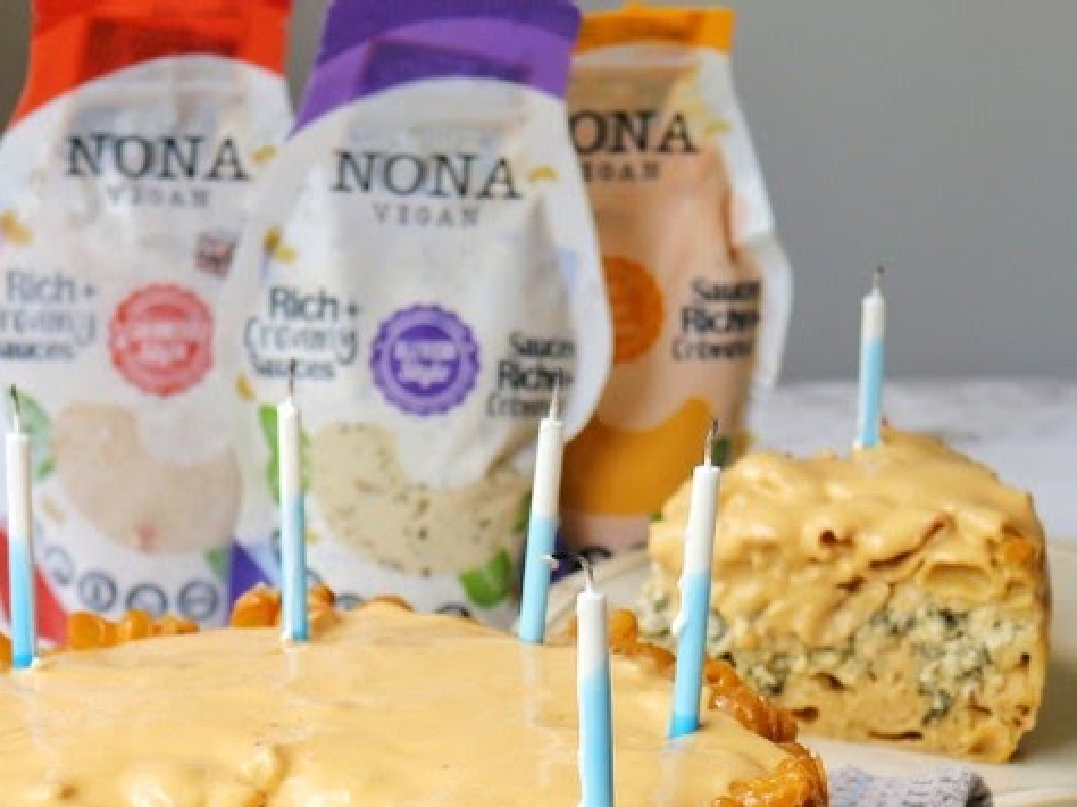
Question: Which object, the point at <959, 539> or the blue and white candle at <696, 594>, has more distance to the camera?
Answer: The point at <959, 539>.

Question: Is the point at <476, 337> less than 40 centimeters from the camera?
Answer: No.

Question: So how far away from us is the point at <382, 780> in this picture?
Answer: About 71.6 centimeters.

Question: Range to the point at <173, 255>?
Answer: About 94.9 centimeters.

